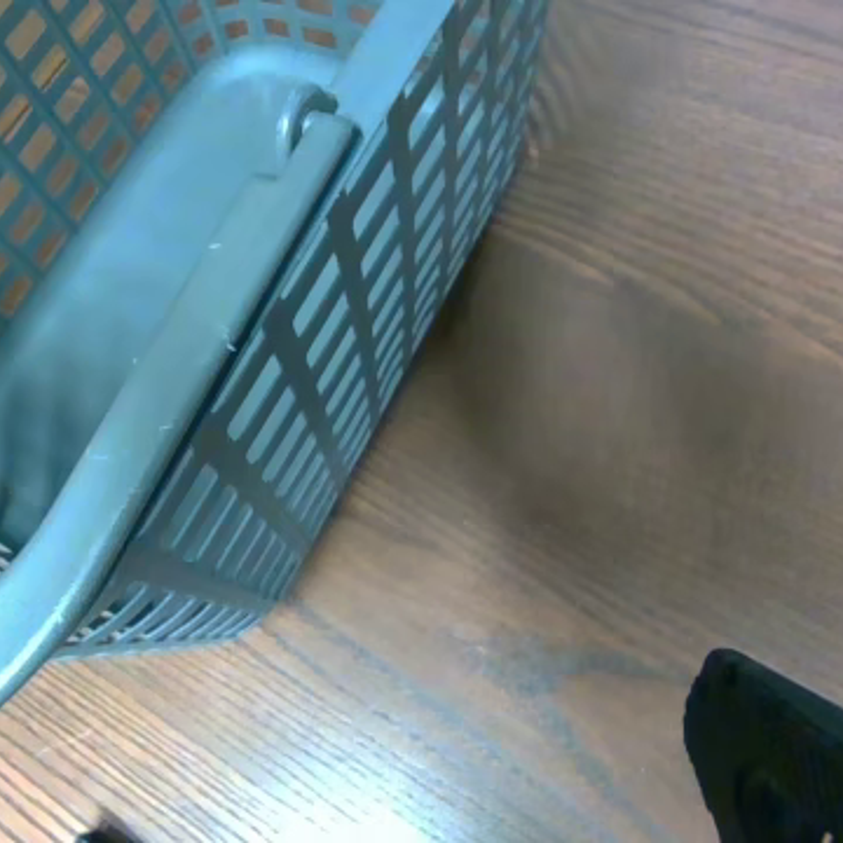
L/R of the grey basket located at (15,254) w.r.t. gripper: left
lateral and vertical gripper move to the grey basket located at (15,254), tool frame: 17.9 centimeters to the left, then 3.4 centimeters down
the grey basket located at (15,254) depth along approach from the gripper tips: 37.0 centimeters
